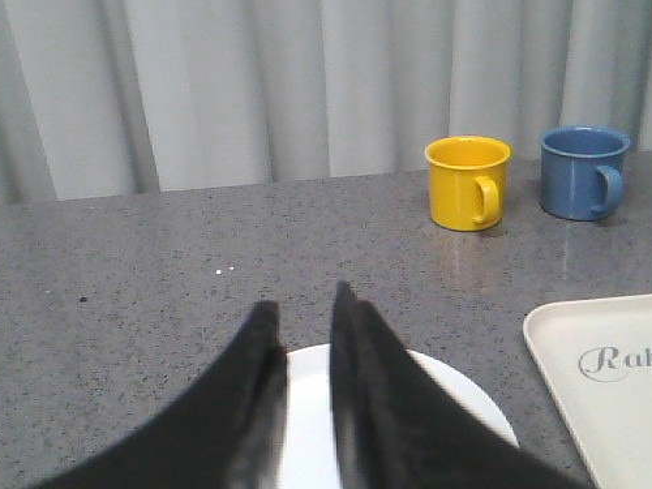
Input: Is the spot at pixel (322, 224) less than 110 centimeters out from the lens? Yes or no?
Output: yes
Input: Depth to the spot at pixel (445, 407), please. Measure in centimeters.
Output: The depth is 8.2 centimeters.
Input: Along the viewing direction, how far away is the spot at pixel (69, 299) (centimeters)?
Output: It's about 55.3 centimeters away.
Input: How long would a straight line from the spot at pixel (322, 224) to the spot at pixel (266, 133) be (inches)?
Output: About 5.9 inches.
